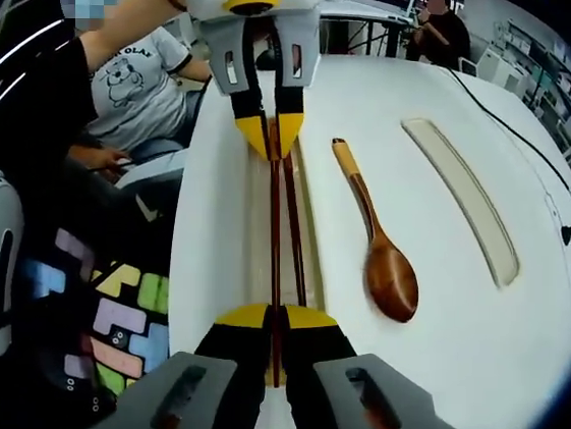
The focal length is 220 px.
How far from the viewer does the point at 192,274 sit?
0.16 meters

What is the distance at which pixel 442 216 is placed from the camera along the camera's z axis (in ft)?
0.54

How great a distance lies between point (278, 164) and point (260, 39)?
4.61 inches

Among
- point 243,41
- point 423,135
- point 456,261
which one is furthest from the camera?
point 423,135

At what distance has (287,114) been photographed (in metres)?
0.15

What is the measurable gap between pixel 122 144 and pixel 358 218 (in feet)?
2.01

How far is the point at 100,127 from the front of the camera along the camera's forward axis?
38.7 centimetres

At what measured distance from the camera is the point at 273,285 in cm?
13.6

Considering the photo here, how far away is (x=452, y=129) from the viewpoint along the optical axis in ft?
0.75

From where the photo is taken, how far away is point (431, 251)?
151mm

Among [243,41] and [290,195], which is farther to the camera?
[290,195]

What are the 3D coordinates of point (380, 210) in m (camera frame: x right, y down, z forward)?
(0.083, -0.003, 0.175)

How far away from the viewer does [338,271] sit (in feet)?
0.50

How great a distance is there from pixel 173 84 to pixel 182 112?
0.12 metres

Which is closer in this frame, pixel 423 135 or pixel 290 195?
pixel 290 195

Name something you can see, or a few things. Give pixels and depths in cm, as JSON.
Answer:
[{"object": "spoon", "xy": [377, 238], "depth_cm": 15.4}, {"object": "chopsticks", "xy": [275, 218], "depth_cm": 17.0}]

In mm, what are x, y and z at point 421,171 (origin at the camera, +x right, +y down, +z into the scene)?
(146, -44, 193)
